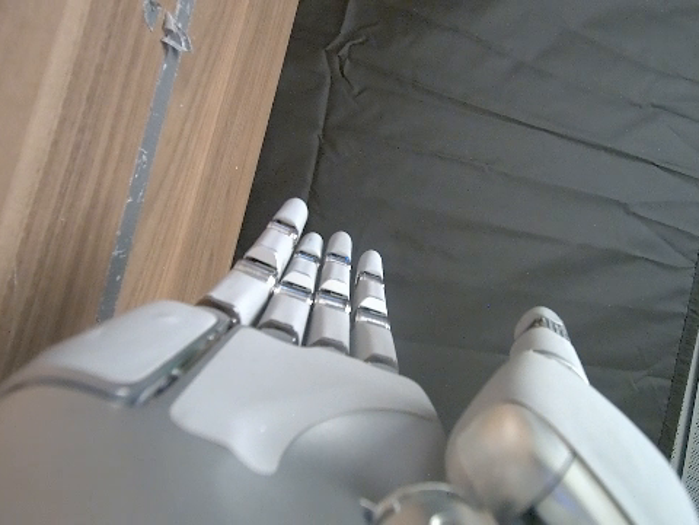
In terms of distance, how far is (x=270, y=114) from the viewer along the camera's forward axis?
522 mm

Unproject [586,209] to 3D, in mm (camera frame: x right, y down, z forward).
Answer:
(435, -90, 567)

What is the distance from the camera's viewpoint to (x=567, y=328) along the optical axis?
0.567m

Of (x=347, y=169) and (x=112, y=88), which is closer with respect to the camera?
(x=112, y=88)

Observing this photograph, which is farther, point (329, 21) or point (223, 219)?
point (329, 21)

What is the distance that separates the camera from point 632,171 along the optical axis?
57.5 cm

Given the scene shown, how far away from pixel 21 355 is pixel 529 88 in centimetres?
70.1

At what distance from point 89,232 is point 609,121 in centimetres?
76.6

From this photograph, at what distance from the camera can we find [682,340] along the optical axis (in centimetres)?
58.6

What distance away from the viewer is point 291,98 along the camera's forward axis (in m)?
0.525

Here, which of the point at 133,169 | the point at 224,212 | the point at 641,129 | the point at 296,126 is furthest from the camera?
the point at 641,129

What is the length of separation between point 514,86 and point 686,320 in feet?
1.763

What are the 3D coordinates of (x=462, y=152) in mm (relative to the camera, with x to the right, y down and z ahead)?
(195, -174, 549)

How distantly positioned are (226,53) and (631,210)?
0.699 metres

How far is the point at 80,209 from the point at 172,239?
0.113m

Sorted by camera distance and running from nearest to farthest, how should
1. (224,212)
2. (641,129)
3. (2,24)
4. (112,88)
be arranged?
(2,24) → (112,88) → (224,212) → (641,129)

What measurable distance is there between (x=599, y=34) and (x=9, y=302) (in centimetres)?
84.1

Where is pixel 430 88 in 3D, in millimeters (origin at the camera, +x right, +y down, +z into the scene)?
(137, -269, 545)

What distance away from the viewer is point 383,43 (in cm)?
53.9

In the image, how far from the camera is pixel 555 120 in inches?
22.18

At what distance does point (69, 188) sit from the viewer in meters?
0.186

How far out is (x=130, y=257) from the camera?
0.254 metres

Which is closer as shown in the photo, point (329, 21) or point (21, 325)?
point (21, 325)
